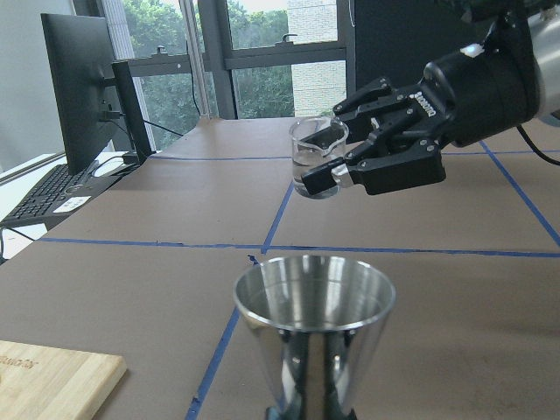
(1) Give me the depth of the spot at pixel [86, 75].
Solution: 94 centimeters
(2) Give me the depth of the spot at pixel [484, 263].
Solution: 52 centimeters
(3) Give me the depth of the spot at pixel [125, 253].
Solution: 62 centimeters
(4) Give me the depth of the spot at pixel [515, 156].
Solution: 83 centimeters
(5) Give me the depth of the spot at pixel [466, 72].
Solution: 29 centimeters
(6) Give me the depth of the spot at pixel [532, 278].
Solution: 48 centimeters
